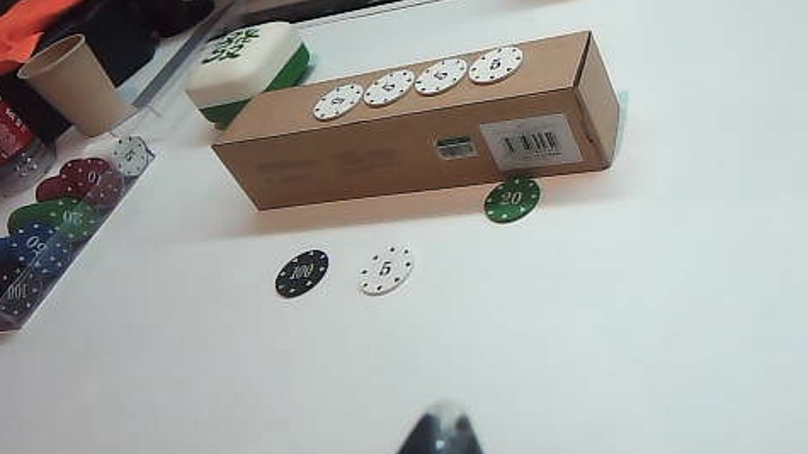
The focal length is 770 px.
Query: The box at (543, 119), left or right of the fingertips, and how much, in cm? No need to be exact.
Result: right by 2 cm
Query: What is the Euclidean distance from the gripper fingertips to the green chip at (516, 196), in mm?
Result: 411 mm
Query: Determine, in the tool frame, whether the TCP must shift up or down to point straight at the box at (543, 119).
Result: down
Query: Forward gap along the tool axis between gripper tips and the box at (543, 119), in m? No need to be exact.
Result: 0.35 m
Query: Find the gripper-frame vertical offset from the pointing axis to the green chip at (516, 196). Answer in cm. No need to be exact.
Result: down by 23 cm
